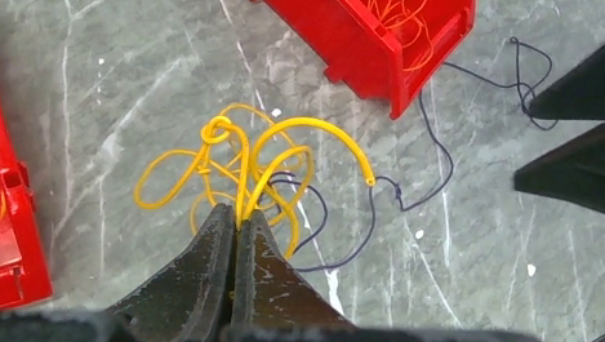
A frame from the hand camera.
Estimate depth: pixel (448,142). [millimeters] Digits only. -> 464
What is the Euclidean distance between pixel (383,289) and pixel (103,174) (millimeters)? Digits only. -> 211
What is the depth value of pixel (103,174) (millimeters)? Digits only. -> 350
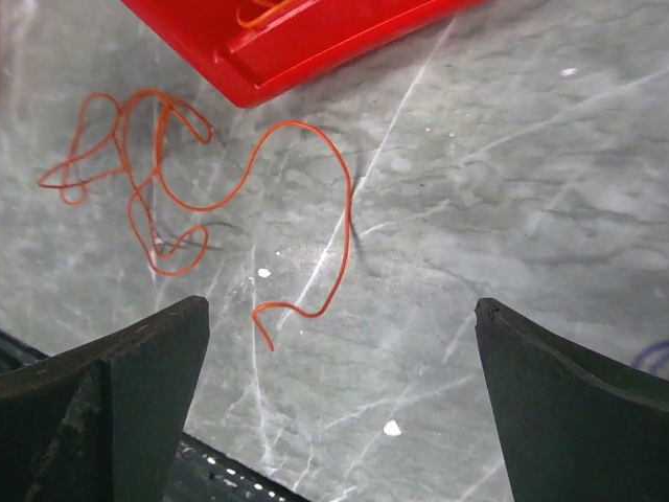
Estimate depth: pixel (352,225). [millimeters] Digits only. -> 218
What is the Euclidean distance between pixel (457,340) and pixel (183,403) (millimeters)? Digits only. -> 124
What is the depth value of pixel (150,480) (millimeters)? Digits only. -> 111
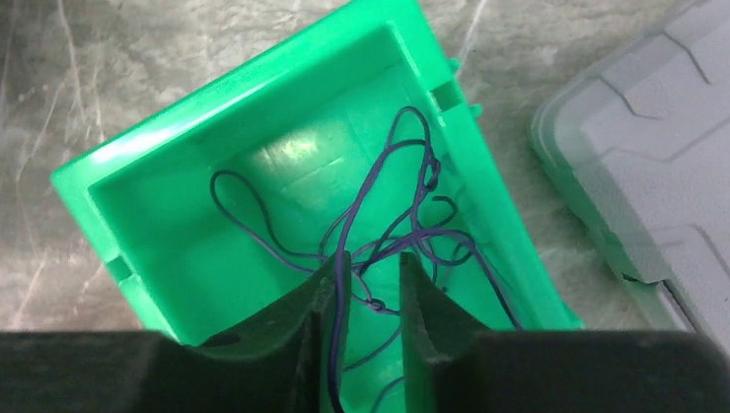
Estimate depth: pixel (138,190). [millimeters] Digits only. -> 149
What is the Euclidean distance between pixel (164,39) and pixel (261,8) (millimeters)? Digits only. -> 48
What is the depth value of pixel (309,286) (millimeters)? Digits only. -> 109
